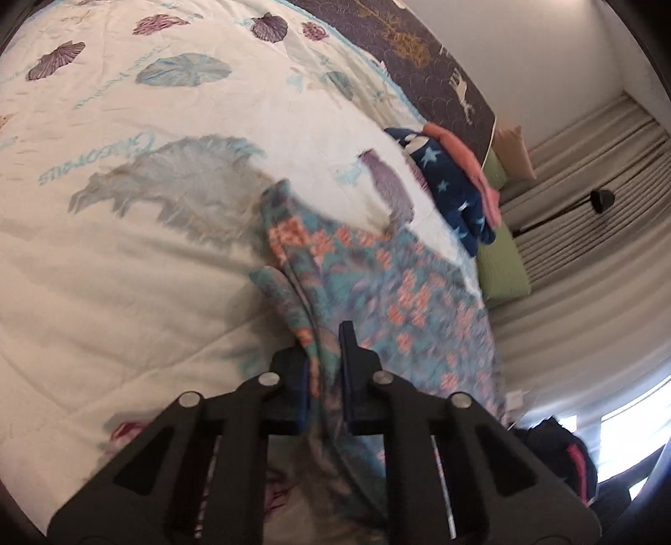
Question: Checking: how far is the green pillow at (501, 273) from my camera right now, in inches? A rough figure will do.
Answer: Close to 40 in.

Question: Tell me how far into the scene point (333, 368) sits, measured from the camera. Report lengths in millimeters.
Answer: I'd estimate 94 mm.

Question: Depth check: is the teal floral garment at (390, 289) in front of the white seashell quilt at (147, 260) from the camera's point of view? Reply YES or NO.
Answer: NO

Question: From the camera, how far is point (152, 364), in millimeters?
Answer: Its depth is about 84 mm.

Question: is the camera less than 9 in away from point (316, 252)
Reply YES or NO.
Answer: YES

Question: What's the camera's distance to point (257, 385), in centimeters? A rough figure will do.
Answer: Estimated at 7 cm.

